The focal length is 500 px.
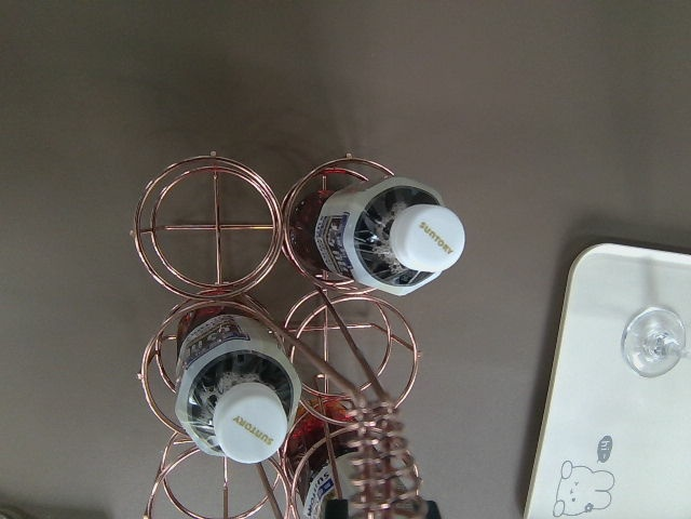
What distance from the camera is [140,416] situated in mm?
425

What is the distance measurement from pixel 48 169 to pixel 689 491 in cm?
68.8

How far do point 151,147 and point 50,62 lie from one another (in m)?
0.095

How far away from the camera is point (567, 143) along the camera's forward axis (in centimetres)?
45.9

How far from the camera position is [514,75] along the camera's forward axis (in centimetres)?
44.4

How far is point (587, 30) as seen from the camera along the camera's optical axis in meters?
0.450

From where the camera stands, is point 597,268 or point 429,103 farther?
point 597,268

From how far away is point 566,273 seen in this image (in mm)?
475

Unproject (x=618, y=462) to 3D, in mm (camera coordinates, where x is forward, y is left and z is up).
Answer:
(509, -277, -203)

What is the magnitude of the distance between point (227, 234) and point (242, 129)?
8.7 centimetres

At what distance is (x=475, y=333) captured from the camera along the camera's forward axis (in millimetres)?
467

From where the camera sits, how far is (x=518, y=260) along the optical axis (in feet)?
1.526

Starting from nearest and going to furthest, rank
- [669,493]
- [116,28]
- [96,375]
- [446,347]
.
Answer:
[116,28] < [96,375] < [446,347] < [669,493]

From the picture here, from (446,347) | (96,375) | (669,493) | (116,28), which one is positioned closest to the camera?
(116,28)

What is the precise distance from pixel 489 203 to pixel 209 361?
0.293m

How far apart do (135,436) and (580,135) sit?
1.558 feet

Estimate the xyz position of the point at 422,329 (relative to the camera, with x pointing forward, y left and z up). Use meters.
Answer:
(0.458, -0.070, -0.061)

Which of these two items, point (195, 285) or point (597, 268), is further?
point (597, 268)

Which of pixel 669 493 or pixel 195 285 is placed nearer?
pixel 195 285

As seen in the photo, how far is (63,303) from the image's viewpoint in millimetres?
403

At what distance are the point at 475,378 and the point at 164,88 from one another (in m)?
0.370

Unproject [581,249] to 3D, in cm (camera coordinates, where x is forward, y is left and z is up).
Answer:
(47.4, -22.2, 1.3)

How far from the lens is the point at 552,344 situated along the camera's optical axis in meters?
0.481
